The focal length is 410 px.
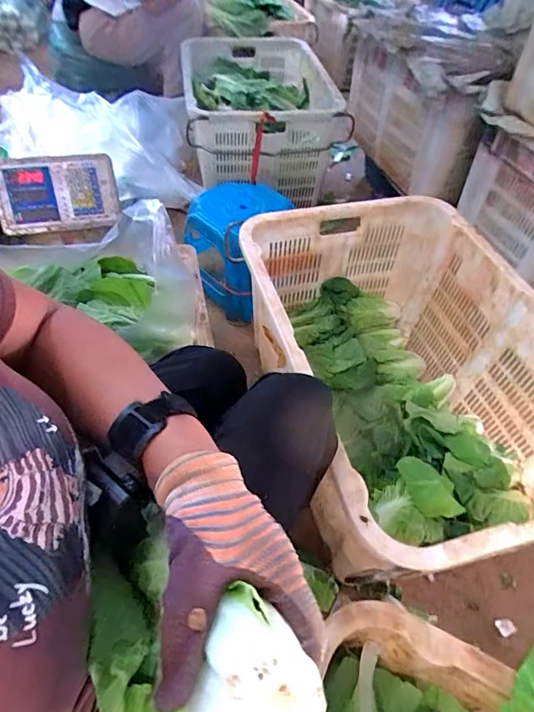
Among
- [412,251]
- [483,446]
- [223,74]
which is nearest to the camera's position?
[483,446]

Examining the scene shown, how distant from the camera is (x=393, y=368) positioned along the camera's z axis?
0.971 meters

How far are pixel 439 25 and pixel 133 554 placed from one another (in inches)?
62.79

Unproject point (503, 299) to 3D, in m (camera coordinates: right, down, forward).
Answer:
(0.443, -0.106, 0.771)

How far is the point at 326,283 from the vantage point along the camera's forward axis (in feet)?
3.340

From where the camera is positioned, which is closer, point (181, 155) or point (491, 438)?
point (491, 438)

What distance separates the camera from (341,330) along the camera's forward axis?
96.4 centimetres

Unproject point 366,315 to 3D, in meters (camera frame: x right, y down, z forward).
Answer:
(0.250, -0.103, 1.034)

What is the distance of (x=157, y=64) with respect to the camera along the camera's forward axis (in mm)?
1508

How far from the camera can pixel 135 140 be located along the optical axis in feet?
4.488

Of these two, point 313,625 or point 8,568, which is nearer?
point 8,568

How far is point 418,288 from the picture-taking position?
101.0 cm

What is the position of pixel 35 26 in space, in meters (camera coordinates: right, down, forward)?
(-1.173, -1.667, 2.086)

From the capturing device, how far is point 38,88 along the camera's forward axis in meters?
1.335

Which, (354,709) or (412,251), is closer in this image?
(354,709)

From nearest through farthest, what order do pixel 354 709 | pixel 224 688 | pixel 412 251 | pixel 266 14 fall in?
pixel 224 688, pixel 354 709, pixel 412 251, pixel 266 14

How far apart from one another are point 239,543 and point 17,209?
90.3 cm

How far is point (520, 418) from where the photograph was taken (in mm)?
792

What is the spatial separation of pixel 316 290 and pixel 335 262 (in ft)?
0.294

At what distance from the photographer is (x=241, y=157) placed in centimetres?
122.5

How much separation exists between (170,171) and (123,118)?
8.37 inches

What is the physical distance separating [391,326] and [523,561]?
57.3 centimetres

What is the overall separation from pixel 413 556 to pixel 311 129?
1.196 meters
